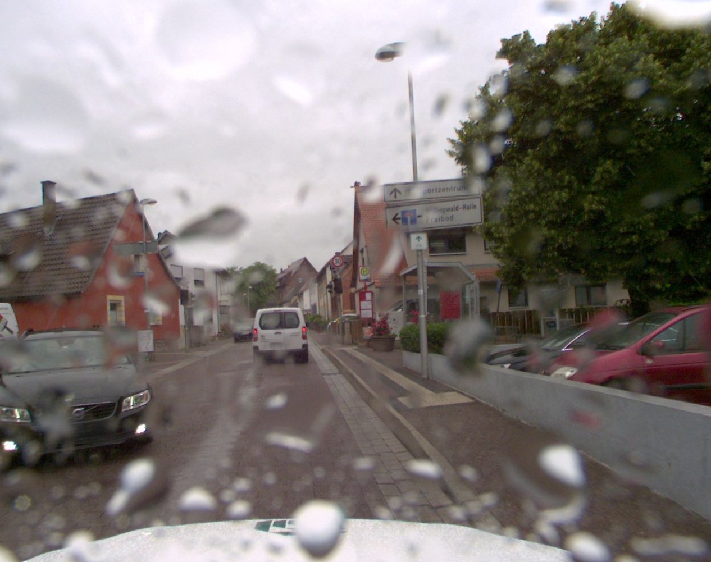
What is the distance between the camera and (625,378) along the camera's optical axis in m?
7.99

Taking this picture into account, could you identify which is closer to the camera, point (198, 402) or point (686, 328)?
point (686, 328)

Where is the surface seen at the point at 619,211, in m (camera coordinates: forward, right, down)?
(13.96, 6.15, -1.59)

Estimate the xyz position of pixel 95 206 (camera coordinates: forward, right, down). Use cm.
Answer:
(2591, -1303, -361)

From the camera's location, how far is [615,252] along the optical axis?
13967mm

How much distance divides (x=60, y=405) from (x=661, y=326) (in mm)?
7613

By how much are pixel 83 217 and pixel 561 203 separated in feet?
71.7

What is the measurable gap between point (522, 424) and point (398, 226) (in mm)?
5182

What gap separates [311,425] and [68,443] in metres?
3.07

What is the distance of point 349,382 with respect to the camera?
11654mm

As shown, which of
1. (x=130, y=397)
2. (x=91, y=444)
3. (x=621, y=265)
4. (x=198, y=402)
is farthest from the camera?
(x=621, y=265)

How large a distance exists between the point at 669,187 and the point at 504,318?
883cm

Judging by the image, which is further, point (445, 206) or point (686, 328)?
point (445, 206)

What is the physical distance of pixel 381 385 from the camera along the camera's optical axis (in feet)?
32.4

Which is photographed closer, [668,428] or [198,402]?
[668,428]

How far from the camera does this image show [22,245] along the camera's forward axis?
952 inches

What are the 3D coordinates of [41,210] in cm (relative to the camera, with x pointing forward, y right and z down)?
(2722, -1670, -368)

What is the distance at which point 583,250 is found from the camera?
14.1 meters

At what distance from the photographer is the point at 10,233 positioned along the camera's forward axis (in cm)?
2640

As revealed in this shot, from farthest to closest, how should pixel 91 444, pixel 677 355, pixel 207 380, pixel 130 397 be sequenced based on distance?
pixel 207 380 → pixel 677 355 → pixel 130 397 → pixel 91 444

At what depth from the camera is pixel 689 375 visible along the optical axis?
7620 millimetres

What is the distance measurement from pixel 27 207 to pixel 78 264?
23.2ft

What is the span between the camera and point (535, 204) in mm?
13878
